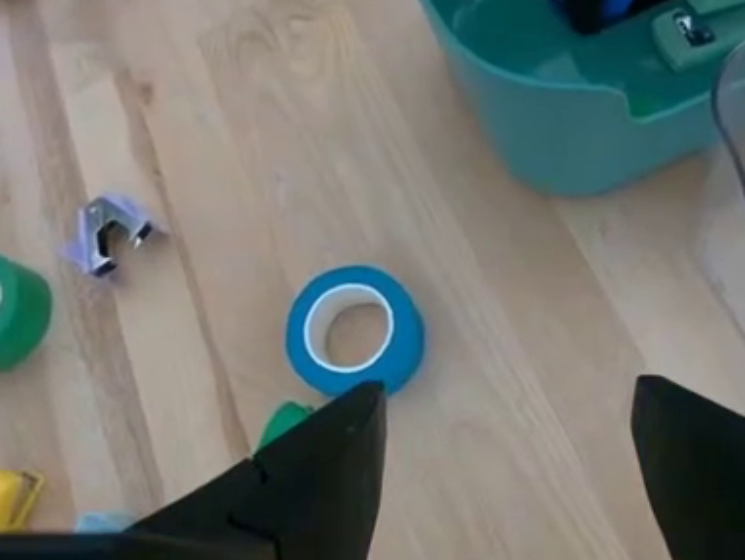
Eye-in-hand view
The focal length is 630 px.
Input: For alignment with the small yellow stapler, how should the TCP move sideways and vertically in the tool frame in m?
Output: Approximately 0.221 metres to the left and 0.136 metres down.
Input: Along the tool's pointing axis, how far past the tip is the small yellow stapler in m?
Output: About 0.149 metres.
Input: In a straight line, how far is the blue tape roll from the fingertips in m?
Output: About 0.200 metres straight-line.
